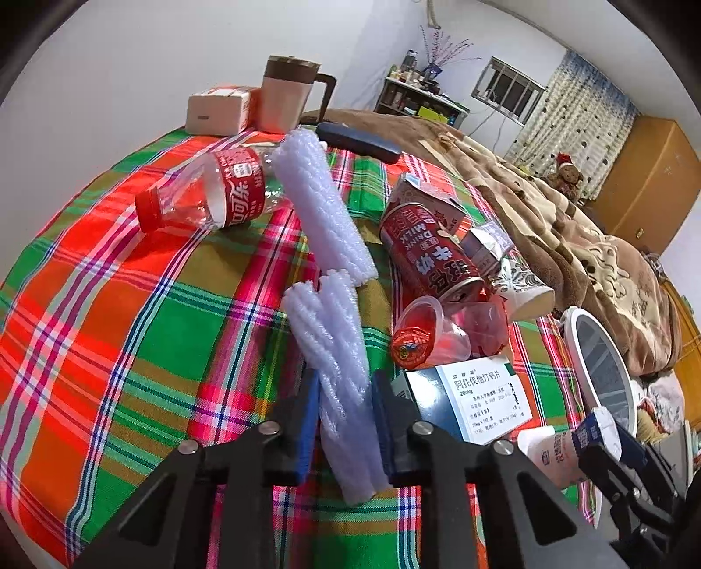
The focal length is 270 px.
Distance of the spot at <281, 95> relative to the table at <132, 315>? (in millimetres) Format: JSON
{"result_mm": 383}
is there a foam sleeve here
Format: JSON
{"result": true}
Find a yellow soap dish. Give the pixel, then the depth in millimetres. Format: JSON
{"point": null, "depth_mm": null}
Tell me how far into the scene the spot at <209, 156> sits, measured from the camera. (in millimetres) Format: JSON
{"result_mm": 147}
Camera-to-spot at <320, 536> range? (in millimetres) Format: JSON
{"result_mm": 88}
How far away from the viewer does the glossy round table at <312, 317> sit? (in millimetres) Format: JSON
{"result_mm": null}
